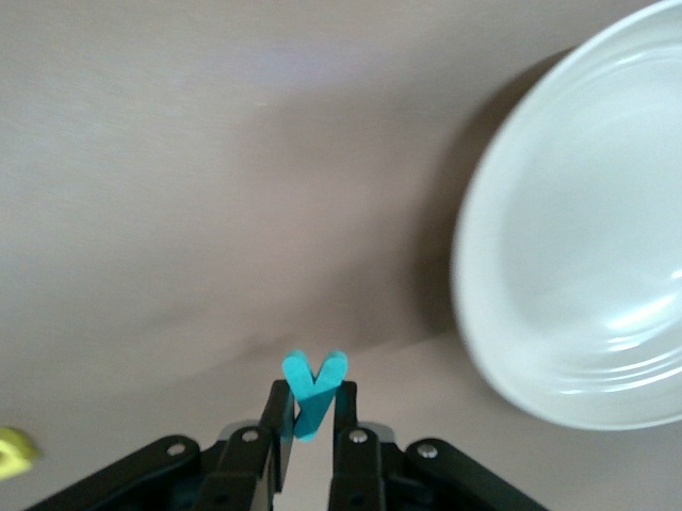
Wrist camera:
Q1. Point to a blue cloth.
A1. Not in this picture.

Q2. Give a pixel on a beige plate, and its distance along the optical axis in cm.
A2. (575, 256), 20 cm

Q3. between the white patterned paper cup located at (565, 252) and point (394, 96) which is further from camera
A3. White patterned paper cup not found.

